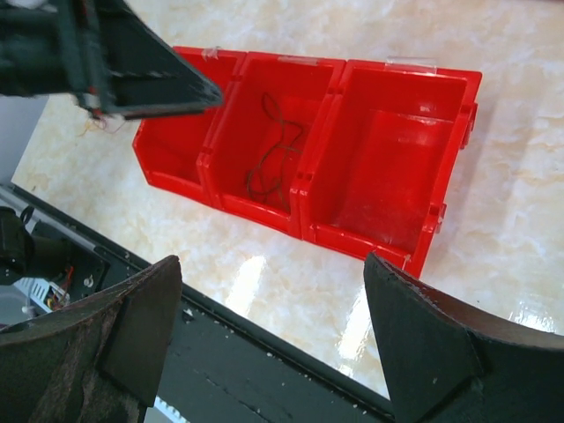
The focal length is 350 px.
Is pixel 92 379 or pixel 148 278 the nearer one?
pixel 92 379

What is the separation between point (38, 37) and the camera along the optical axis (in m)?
0.227

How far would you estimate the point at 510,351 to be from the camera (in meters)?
0.057

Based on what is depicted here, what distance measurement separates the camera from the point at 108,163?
0.563 meters

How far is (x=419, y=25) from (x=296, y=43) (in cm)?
15.4

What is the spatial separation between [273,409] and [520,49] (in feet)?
1.474

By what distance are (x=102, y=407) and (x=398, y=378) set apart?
0.084m

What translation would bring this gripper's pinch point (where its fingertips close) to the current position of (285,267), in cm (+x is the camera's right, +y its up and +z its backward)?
(0.7, -4.1, -24.8)

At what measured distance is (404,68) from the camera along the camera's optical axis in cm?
30.6

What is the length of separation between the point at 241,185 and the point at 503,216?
0.283 metres

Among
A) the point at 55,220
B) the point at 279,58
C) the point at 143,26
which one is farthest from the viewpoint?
the point at 55,220

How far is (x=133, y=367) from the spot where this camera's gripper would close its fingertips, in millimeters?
69

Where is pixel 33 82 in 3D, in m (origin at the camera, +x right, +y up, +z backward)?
(-0.174, 0.092, -0.238)

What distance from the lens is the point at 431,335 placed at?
8.6 centimetres

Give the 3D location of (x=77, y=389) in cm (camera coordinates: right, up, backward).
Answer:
(-4.2, -3.6, -7.0)

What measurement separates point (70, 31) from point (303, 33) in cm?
31.6

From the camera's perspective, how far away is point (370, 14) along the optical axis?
426 millimetres

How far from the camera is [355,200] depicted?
0.377 m

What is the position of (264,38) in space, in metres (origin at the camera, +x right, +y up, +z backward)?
(-0.024, 0.249, -0.486)

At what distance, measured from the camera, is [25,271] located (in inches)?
18.60

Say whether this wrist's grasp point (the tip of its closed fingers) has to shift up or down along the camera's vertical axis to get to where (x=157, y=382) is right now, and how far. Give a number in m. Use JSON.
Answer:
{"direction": "down", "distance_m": 0.037}

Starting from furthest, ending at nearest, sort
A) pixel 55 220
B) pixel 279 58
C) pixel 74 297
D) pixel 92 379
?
1. pixel 55 220
2. pixel 74 297
3. pixel 279 58
4. pixel 92 379

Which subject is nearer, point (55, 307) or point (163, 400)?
point (163, 400)

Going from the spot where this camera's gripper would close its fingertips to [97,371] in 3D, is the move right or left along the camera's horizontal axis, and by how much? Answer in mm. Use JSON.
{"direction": "left", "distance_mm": 38}

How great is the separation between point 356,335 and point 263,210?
16.0 cm

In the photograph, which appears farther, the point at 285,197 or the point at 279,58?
the point at 285,197

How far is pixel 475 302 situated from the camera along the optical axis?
0.314m
